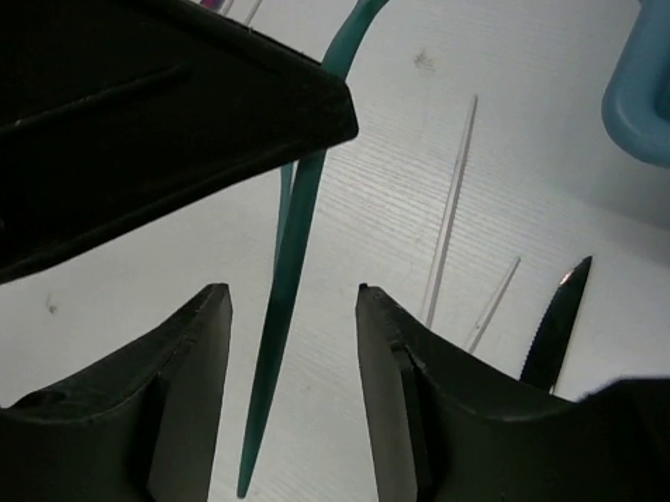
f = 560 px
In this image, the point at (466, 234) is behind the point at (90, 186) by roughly 26.9 centimetres.
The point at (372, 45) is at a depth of 41.7 centimetres.
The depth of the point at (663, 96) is 27.4 centimetres.
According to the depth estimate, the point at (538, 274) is 34.7 centimetres from the camera.
